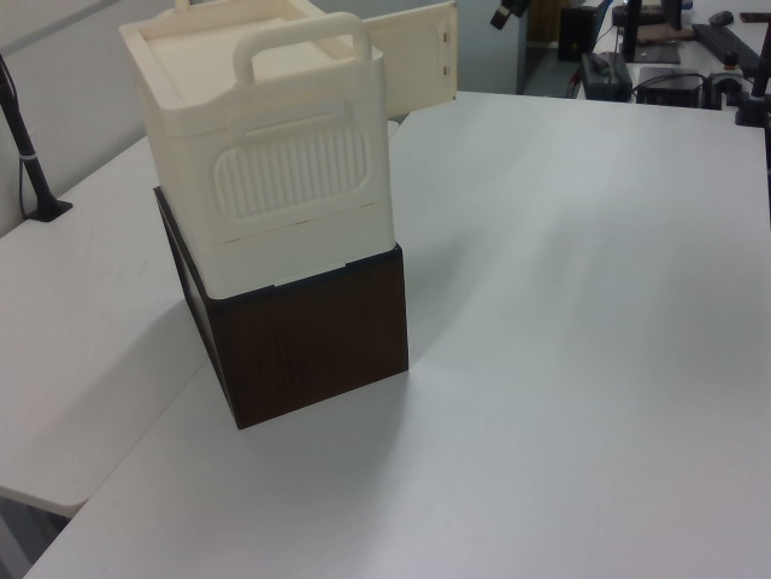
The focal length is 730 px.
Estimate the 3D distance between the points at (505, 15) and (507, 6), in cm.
2.3
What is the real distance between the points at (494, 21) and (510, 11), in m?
0.028
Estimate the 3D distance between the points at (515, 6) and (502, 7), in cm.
1.9
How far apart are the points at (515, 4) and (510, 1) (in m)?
0.008
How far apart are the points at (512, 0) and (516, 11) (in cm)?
12.2
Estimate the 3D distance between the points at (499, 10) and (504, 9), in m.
0.008
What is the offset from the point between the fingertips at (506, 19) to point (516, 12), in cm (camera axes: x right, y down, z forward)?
2.1, -2.3, 3.0
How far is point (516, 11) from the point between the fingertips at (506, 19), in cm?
4.3
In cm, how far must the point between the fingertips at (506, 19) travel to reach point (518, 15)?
4.4
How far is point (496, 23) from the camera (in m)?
1.148
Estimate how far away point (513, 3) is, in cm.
110.2
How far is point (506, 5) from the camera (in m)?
1.112
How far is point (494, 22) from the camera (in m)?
1.149
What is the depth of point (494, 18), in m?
1.145
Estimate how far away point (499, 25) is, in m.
1.148
